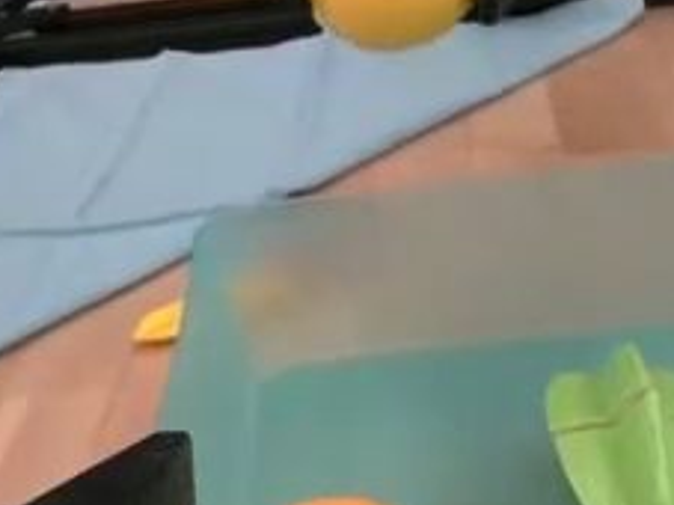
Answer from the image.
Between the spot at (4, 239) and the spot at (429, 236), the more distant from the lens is the spot at (4, 239).
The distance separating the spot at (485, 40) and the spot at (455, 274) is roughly 12.0 in.
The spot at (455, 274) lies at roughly 13.9 in from the camera.
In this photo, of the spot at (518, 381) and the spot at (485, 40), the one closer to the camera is the spot at (518, 381).
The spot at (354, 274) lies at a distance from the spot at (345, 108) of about 8.8 in.
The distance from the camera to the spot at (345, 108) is 22.0 in.
